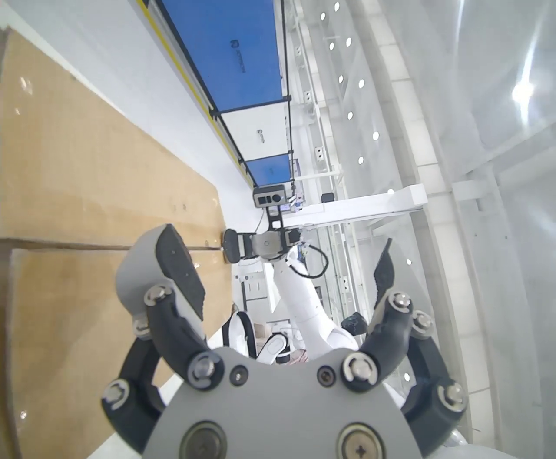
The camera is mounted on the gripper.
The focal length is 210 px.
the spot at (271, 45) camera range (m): 2.13
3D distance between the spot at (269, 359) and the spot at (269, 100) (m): 3.14
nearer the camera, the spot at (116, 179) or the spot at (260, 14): spot at (116, 179)
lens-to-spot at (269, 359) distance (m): 1.79
